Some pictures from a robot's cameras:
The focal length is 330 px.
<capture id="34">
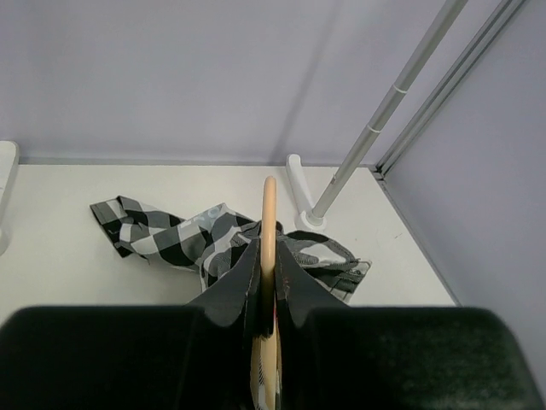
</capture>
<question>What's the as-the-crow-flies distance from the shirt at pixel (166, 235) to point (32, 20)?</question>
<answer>about 0.318 m</answer>
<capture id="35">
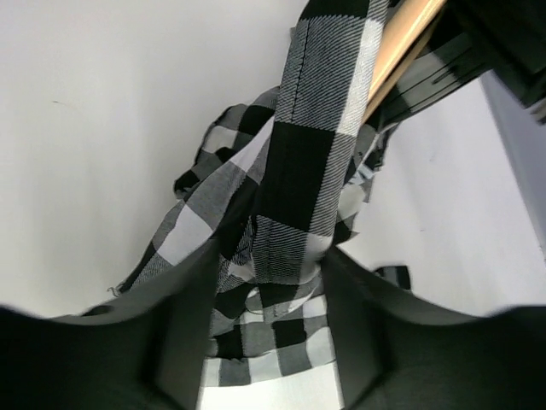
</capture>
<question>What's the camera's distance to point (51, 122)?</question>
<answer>about 0.373 m</answer>
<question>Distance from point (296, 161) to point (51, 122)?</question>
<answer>about 0.368 m</answer>
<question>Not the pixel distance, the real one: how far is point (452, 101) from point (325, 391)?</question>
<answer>about 0.519 m</answer>
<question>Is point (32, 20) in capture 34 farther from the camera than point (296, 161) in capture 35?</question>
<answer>yep</answer>
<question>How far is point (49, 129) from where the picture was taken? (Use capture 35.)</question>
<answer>about 0.370 m</answer>
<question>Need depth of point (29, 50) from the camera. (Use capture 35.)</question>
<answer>about 0.383 m</answer>
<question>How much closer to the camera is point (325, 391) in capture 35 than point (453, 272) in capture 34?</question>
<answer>0.363 m</answer>
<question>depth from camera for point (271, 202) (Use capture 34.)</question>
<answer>about 0.126 m</answer>
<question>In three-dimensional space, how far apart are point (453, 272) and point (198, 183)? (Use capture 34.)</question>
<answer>about 0.607 m</answer>
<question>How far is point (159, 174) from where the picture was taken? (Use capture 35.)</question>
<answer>about 0.397 m</answer>
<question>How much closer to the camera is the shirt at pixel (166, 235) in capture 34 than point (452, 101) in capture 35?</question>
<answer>0.119 m</answer>
